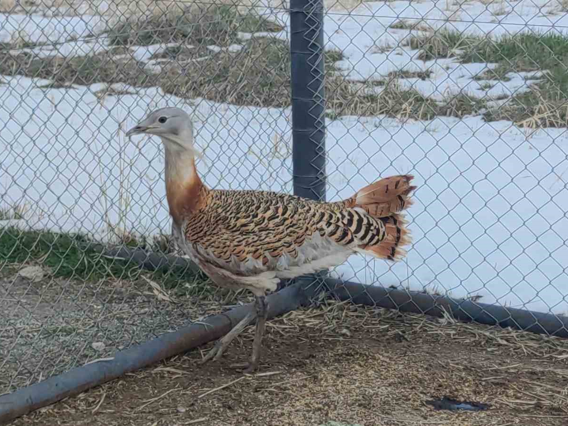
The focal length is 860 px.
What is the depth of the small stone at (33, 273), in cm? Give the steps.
Edge pixels: (19, 270), (44, 276)
Real size: about 14.7 cm
Size in the image = sqrt((44 - 19)^2 + (276 - 270)^2) = 26 px
Depth = focal length * real size / size in the image = 860 * 14.7 / 26 = 486.2 cm
